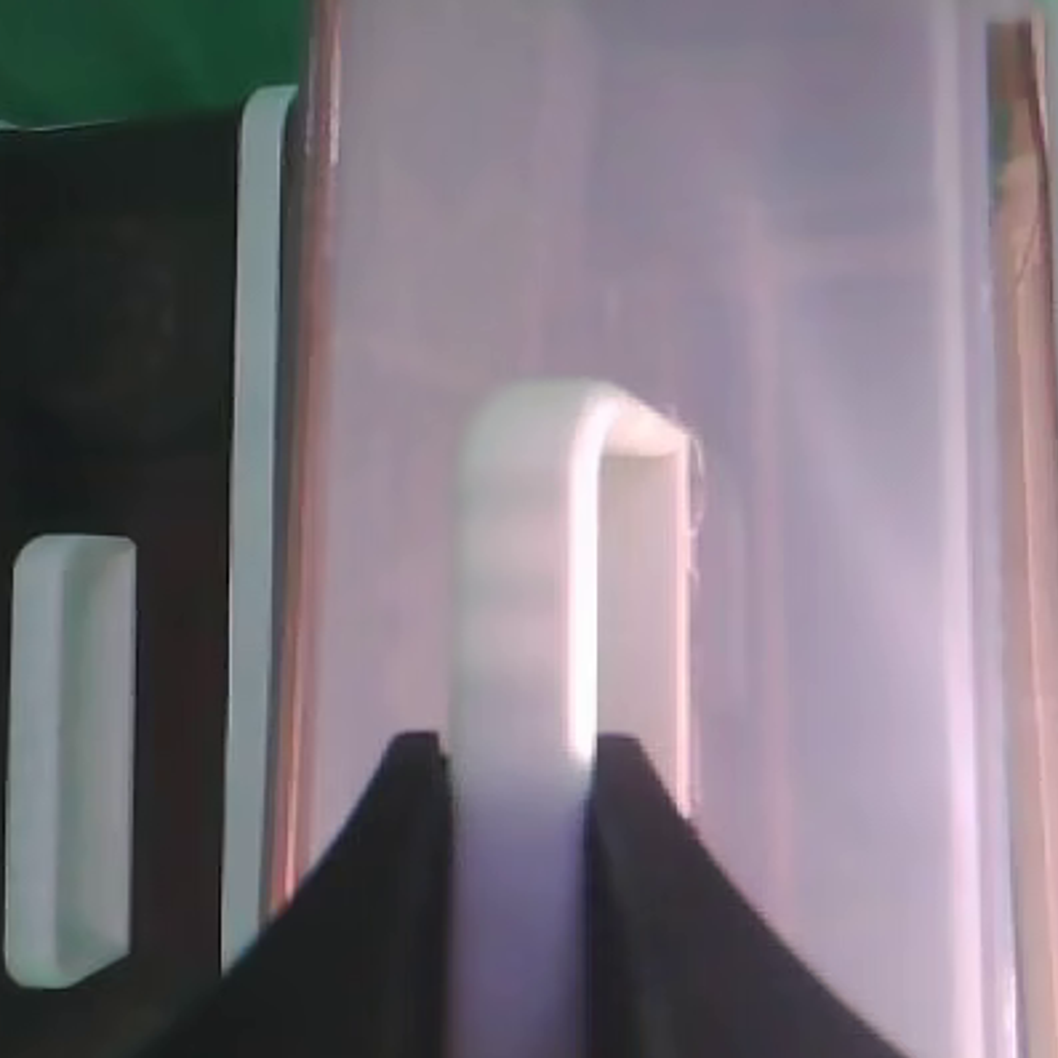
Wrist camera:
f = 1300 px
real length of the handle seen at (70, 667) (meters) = 0.098
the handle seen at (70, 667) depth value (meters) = 0.299
